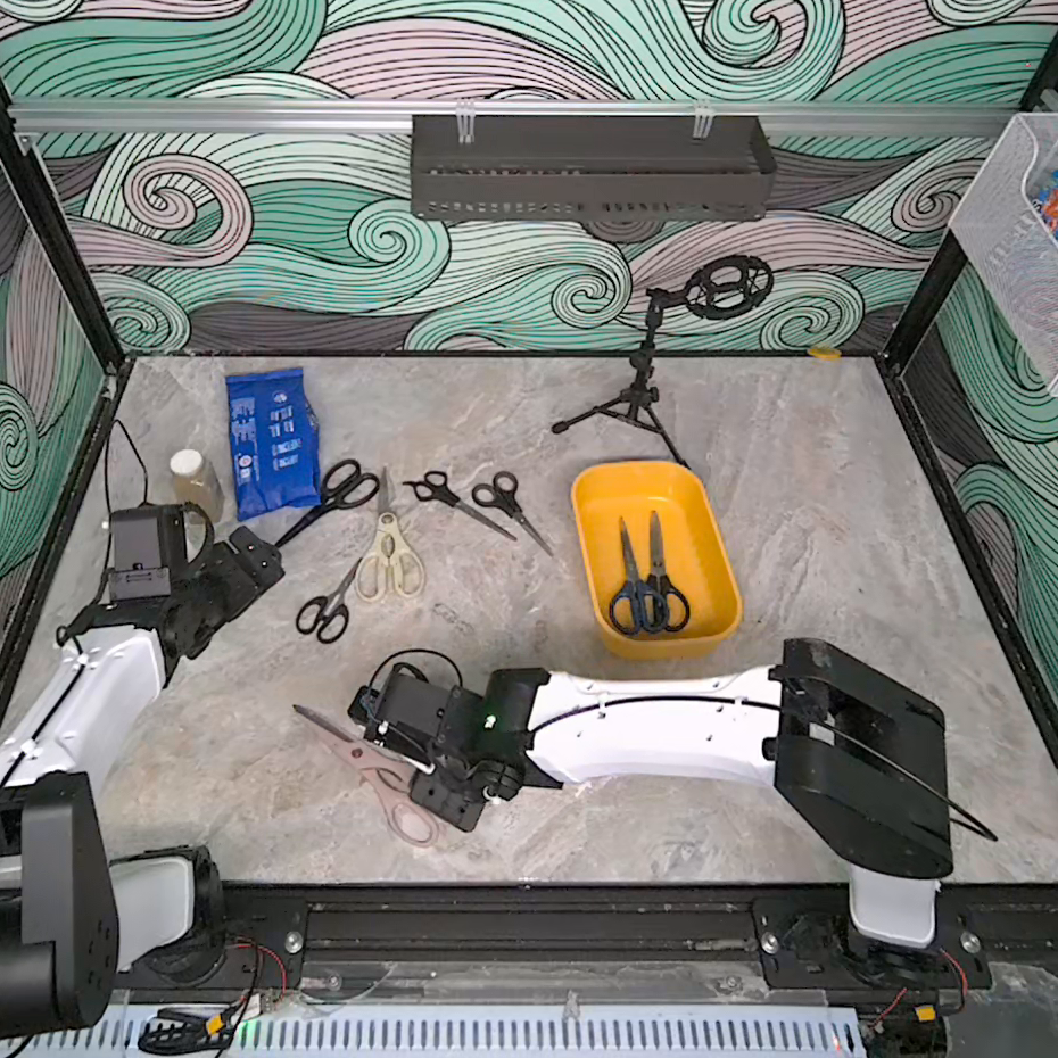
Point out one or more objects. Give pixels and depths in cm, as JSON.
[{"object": "black handled grey scissors", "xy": [328, 618], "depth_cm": 95.9}, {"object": "black scissors near packet", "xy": [344, 486], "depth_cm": 107.9}, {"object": "black mini tripod stand", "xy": [715, 288], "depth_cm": 95.3}]
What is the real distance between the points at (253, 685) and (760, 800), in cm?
54.7
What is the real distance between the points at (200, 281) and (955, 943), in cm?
113.8
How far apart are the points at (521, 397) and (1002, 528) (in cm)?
63.9
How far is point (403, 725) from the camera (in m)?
0.643
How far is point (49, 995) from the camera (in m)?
0.406
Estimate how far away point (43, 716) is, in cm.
50.4
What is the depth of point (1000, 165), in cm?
91.3
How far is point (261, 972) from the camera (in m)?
0.727
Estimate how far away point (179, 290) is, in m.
1.189
